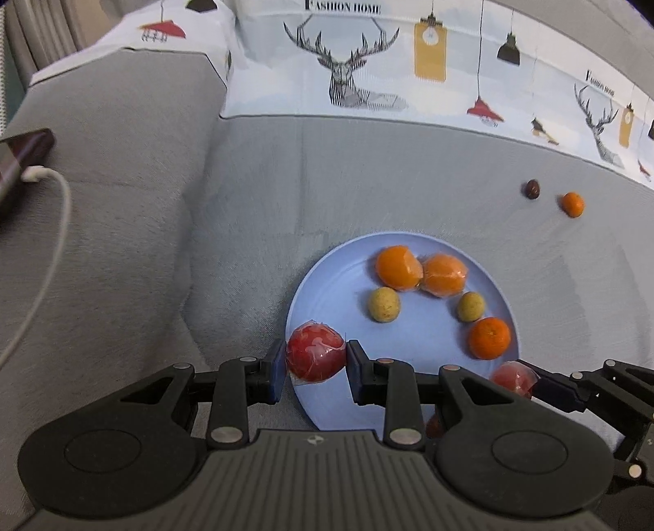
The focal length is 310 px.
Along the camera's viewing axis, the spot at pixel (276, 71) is 42 centimeters out.
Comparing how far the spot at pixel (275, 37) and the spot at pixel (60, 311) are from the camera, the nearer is the spot at pixel (60, 311).
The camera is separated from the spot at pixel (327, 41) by 40 centimeters.
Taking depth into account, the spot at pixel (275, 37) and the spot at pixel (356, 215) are 35 centimeters apart.
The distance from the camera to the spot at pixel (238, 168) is 33 centimeters.
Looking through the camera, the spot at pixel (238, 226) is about 29 centimeters away.
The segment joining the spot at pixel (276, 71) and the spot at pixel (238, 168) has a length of 23 centimeters.
